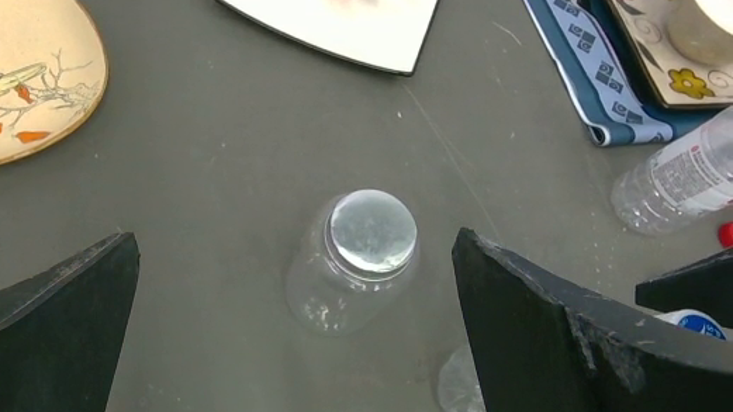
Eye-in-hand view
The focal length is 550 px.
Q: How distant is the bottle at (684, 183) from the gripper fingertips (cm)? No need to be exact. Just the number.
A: 42
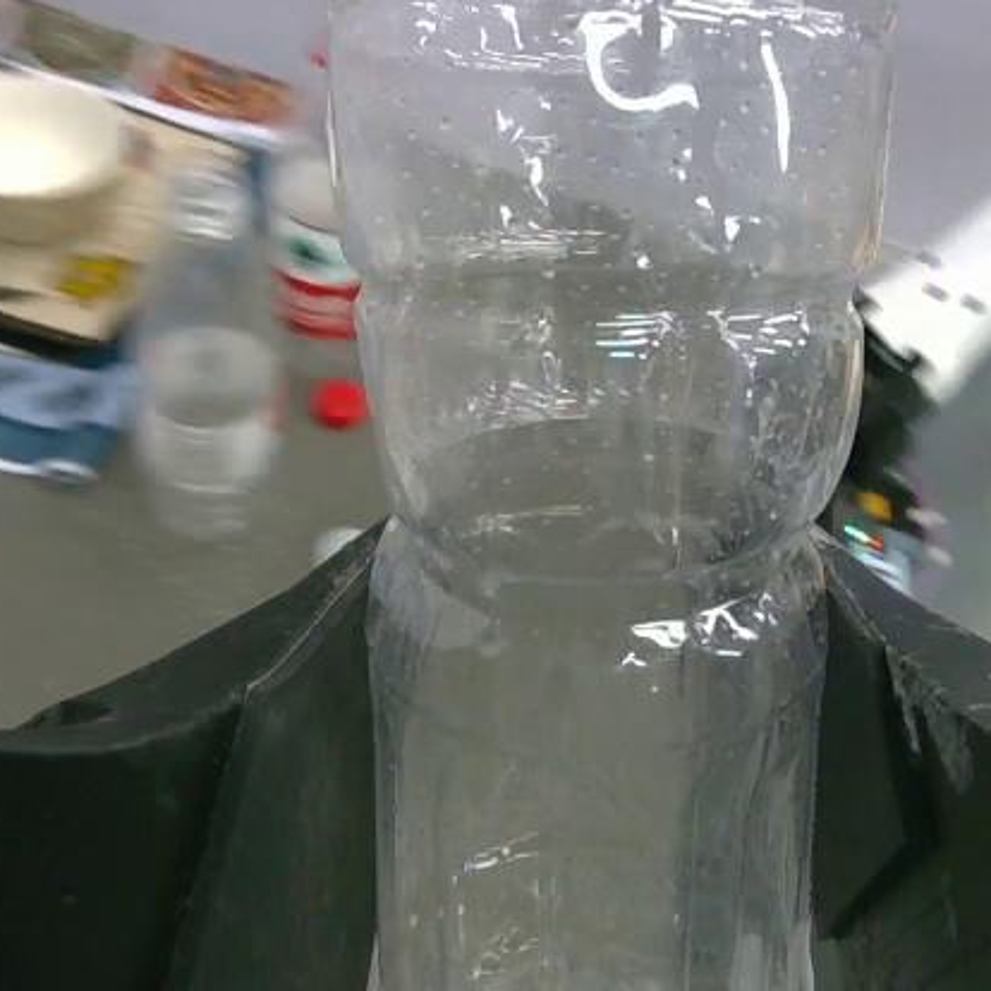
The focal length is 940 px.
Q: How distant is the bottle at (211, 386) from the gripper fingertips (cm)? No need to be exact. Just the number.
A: 31
